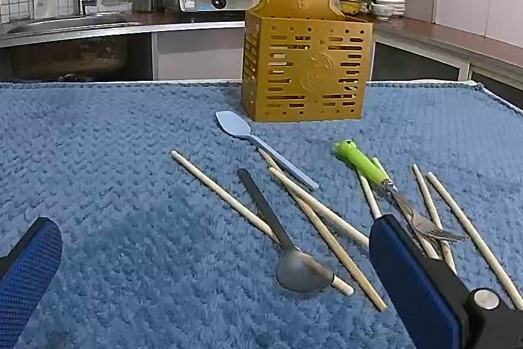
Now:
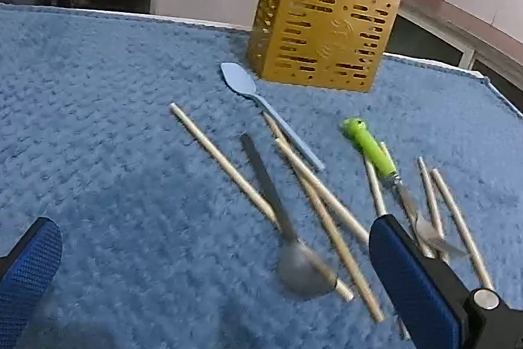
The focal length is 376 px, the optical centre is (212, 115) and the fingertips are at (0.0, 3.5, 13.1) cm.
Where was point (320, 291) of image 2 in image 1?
[320, 288]
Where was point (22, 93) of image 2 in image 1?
[36, 156]
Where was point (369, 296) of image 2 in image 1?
[370, 289]
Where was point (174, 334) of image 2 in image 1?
[182, 337]
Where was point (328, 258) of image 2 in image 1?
[327, 261]
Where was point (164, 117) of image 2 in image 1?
[166, 163]
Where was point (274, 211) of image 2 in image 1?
[271, 227]
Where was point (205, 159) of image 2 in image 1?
[205, 193]
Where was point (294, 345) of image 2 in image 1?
[299, 338]
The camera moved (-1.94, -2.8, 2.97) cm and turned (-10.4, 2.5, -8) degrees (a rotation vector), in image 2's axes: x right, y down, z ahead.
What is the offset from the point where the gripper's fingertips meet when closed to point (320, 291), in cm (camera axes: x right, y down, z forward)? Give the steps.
Match in image 1: (320, 288)
Lens distortion: large, but it has little effect on this depth
With the camera's turn undone = (320, 288) rotated by (10.4, -2.5, 8) degrees = (277, 221)
Shift in y = 221 - 291 = -70 px
Pixels from centre = 221 - 115 = 106 px
Depth = (focal length * move down - pixels from centre * move ahead) / shift = (376 * (-2.8) - 106 * 2.97) / (-70) = (-1052.8 - 314.82) / (-70) = -1367.62 / (-70) = 19.5 cm
Right of the camera ~ 6.2 cm
Down from the camera ~ 10.3 cm
From the fingertips = (right, down, depth) - fingertips = (6.2, 10.3, 19.5) - (0.0, 3.5, 13.1) = (6.2, 6.8, 6.4) cm
Would the fingertips close on that exact spot? no
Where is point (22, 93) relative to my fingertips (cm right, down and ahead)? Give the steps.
Match in image 1: (36, 156)
Lens distortion: too large to triangulate
Depth ~ 32.1 cm
Right of the camera ~ -17.9 cm
Down from the camera ~ -2.1 cm
From the fingertips = (right, down, depth) - fingertips = (-17.9, -2.1, 32.1) - (0.0, 3.5, 13.1) = (-17.9, -5.6, 19.0) cm
Would the fingertips close on that exact spot? no
